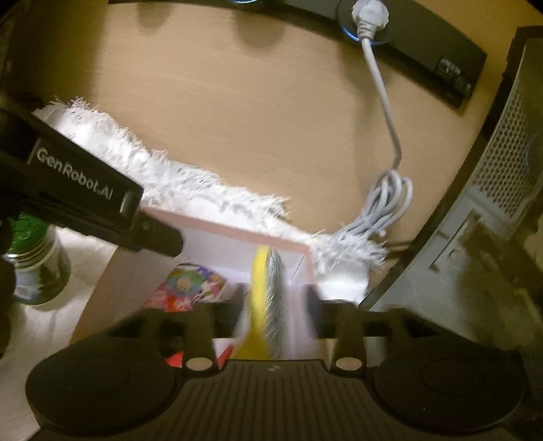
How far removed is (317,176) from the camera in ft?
0.972

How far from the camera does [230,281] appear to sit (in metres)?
0.280

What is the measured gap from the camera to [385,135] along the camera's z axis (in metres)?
0.258

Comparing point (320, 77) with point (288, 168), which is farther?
point (288, 168)

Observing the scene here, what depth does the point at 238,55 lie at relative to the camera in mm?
241

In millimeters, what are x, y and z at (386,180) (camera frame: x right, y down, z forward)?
(120, -43, 246)

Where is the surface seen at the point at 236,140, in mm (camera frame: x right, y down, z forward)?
(-41, -94, 289)

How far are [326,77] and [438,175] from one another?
0.582ft

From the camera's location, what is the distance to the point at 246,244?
0.279 m

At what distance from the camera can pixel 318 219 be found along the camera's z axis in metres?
0.320

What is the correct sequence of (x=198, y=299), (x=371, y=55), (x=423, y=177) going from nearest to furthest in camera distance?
(x=371, y=55)
(x=198, y=299)
(x=423, y=177)

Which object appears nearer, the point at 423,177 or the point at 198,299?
the point at 198,299

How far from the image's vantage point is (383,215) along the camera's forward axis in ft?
0.830

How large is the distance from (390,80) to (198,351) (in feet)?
0.953

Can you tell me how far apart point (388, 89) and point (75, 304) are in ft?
1.307

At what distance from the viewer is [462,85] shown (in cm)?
18.7

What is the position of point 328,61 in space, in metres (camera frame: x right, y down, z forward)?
(0.060, -0.170, 0.230)

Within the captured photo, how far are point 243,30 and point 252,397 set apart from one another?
12.14 inches

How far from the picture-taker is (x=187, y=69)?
253 mm

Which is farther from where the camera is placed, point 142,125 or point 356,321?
point 142,125

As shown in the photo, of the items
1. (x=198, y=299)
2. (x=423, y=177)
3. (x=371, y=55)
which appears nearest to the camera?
(x=371, y=55)

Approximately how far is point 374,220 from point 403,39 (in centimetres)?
20.0

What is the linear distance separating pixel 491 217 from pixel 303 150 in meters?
0.227
